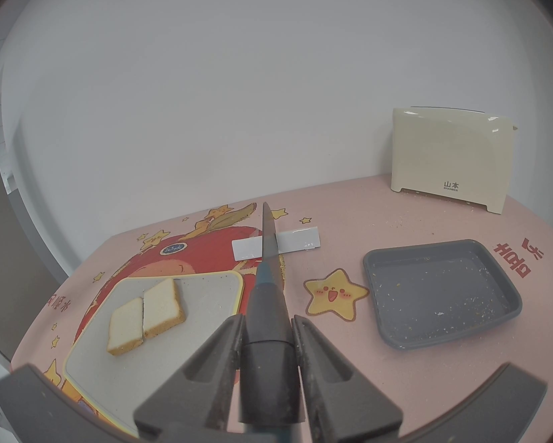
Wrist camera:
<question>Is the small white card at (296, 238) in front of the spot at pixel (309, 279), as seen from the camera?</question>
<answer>no</answer>
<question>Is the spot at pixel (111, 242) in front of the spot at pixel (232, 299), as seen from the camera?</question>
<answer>no</answer>
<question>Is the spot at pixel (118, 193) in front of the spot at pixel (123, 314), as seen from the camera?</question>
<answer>no</answer>
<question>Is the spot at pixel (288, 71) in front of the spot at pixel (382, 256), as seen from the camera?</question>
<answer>no</answer>
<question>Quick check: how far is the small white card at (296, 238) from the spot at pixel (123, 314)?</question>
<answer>25 cm</answer>
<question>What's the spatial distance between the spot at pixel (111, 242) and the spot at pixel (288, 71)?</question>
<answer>71 cm</answer>
